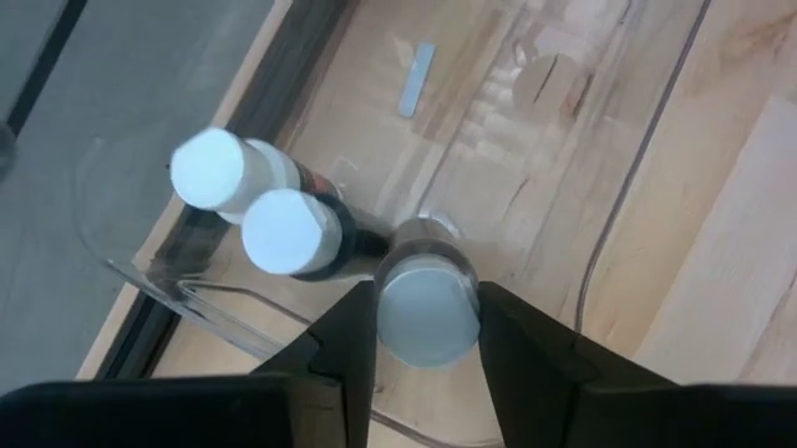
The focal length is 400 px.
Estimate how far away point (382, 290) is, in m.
0.10
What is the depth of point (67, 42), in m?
1.28
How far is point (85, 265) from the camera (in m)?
1.19
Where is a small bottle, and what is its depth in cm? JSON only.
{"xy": [226, 168], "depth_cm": 12.7}
